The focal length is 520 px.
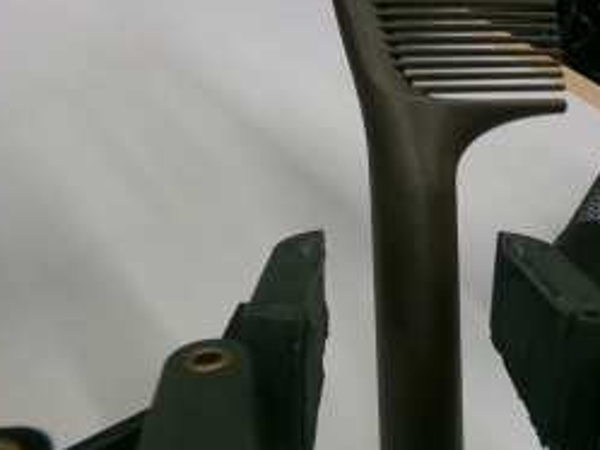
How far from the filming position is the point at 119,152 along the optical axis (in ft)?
0.938

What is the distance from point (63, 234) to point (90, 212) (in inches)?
0.65

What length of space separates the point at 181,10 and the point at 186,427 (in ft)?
1.371

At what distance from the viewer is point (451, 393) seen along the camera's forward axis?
8.8 centimetres

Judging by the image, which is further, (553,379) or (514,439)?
(514,439)

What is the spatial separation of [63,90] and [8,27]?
84mm

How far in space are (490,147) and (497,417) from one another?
19.8 cm

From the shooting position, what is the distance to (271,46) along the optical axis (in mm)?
400

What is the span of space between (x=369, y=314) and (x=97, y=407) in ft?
0.359

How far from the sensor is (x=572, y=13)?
1.698m

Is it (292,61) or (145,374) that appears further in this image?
(292,61)

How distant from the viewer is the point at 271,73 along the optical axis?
37.1 centimetres

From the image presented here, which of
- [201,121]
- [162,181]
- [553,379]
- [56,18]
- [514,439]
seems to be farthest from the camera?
[56,18]

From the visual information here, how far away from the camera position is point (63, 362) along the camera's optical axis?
0.195m

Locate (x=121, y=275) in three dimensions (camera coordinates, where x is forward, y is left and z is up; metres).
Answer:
(0.227, 0.073, -0.021)

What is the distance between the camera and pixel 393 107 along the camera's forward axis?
0.094 metres

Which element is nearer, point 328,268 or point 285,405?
point 285,405

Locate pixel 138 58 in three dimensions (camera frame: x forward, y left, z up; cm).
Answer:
(36.0, 10.4, 10.8)

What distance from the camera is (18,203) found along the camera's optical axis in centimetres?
25.1

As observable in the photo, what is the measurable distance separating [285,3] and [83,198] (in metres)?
0.289

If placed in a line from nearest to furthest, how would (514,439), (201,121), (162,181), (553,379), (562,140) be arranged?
(553,379) < (514,439) < (162,181) < (201,121) < (562,140)

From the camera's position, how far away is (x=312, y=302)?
8.0 centimetres

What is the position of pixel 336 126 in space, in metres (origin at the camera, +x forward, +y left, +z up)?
(0.332, -0.024, 0.062)
